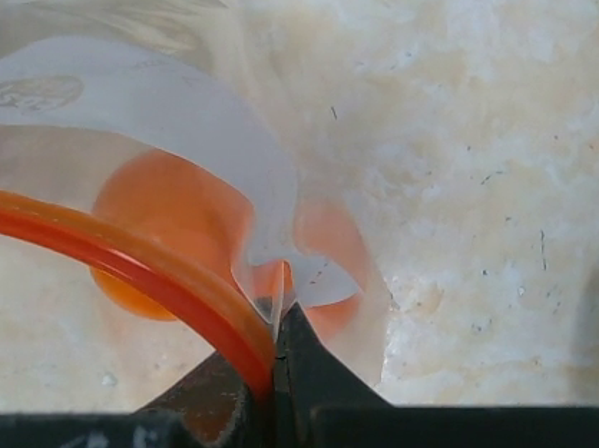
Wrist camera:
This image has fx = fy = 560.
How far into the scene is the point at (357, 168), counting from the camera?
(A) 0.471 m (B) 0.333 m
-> B
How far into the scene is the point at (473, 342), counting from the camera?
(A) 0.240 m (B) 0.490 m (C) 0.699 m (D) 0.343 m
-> D
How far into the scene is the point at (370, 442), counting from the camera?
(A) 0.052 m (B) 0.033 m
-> B
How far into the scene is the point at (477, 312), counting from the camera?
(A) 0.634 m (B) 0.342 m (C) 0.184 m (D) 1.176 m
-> B
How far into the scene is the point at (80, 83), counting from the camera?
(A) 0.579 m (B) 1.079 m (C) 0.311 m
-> C
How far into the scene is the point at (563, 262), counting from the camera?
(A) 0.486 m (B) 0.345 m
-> B
